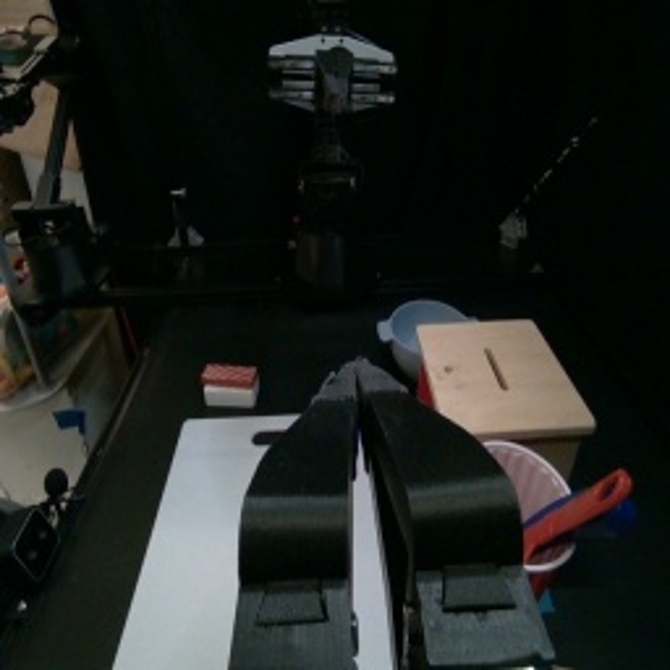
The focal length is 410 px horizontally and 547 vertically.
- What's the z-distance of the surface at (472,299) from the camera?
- The surface at (472,299) appears at a camera distance of 78.9 cm.
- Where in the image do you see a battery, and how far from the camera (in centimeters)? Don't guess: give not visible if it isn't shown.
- not visible
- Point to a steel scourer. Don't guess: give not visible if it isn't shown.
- not visible
